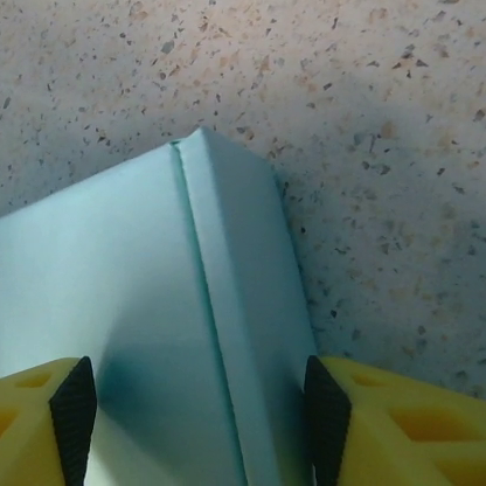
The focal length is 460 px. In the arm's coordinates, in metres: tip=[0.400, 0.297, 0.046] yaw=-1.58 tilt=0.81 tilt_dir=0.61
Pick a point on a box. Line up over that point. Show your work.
Box: at (108, 277)
Spot straight below the gripper: (197, 380)
Offset right in the picture ≈ -0.017 m
Offset up in the picture ≈ 0.021 m
Picture right, in the arm's axes = (cos(yaw), sin(yaw)) = (cos(-1.58), sin(-1.58)) = (-0.009, -1.000)
Picture up, in the arm's axes = (-sin(yaw), cos(yaw)) = (1.000, -0.009)
Move = offset right * picture right + offset up * picture up = -0.017 * (-0.009, -1.000) + 0.021 * (1.000, -0.009) = (0.021, 0.017) m
Goal = tip + move = (0.400, 0.297) + (0.021, 0.017) = (0.421, 0.314) m
Distance to move = sqrt(0.021^2 + 0.017^2) = 0.027 m
Lined up already (within 0.02 m)? 0.027 >= 0.02, so no
